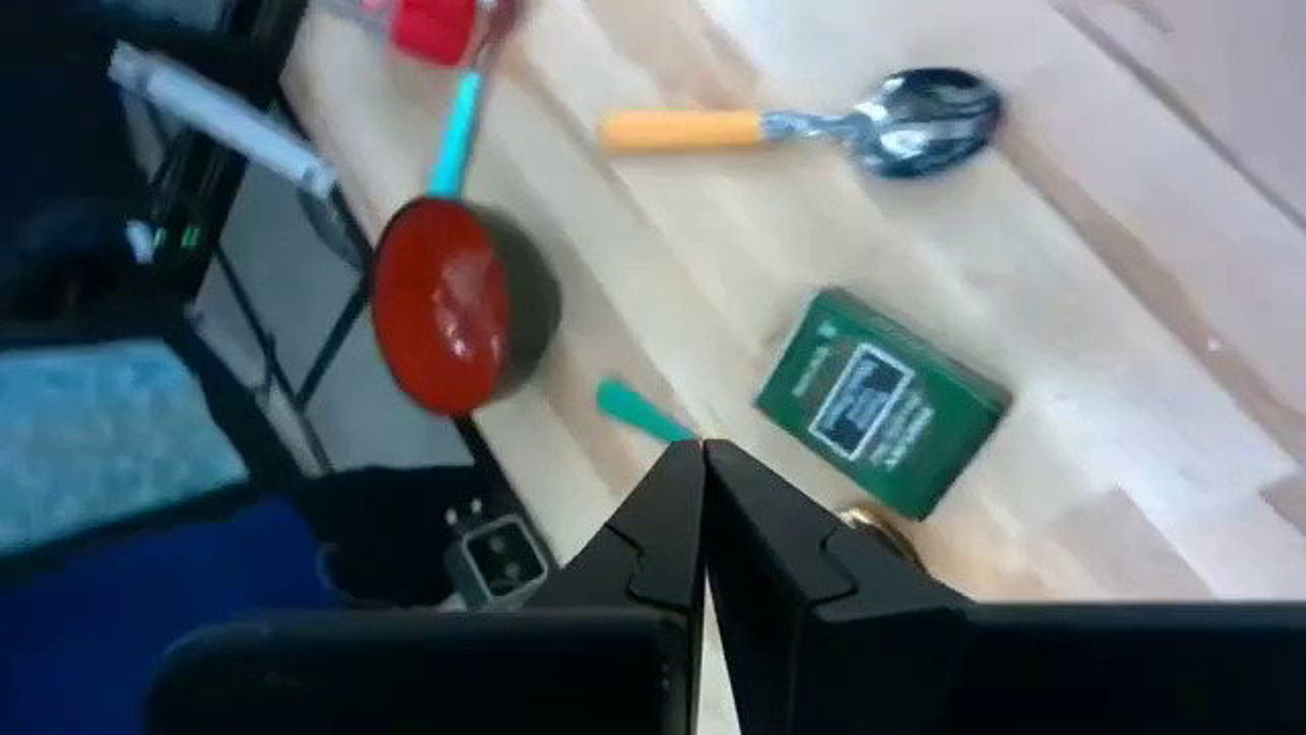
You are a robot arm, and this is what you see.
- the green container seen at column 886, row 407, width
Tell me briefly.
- Roughly 7.7 cm.
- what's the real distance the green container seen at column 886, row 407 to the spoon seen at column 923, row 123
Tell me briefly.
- About 10.4 cm, straight-line.
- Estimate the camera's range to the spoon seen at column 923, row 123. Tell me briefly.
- About 24.0 cm.
